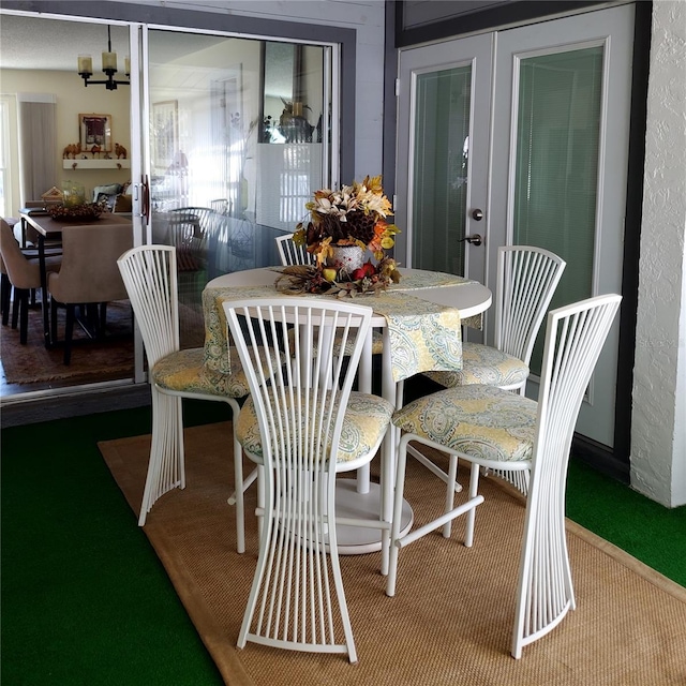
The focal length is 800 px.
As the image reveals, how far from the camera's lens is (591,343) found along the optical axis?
2166 mm

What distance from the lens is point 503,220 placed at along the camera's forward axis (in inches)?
158

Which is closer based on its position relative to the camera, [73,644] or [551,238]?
[73,644]

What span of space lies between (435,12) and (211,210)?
1600 millimetres

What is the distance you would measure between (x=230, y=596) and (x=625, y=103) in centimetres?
245

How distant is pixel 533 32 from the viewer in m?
3.69

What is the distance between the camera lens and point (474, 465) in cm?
280

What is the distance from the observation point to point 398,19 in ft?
15.0

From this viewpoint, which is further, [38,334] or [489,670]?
[38,334]

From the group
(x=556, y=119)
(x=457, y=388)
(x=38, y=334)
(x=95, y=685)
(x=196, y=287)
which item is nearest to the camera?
(x=95, y=685)

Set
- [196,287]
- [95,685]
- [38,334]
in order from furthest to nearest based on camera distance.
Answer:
1. [38,334]
2. [196,287]
3. [95,685]

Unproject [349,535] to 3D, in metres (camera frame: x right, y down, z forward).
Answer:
(0.02, 0.69, 2.87)

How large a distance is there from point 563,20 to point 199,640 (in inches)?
115

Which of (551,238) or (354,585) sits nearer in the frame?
(354,585)

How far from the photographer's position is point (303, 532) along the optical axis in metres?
2.23

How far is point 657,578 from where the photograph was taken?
263 centimetres

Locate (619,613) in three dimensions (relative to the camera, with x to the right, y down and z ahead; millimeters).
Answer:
(836, 820, 2430)

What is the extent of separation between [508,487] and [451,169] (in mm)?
1832

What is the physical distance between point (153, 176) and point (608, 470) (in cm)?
266

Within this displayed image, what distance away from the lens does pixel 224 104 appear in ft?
14.1

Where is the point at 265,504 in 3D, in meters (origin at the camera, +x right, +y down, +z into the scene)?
(-0.21, 0.44, 2.21)

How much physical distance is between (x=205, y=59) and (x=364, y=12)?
99 centimetres

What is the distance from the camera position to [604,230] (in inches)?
135
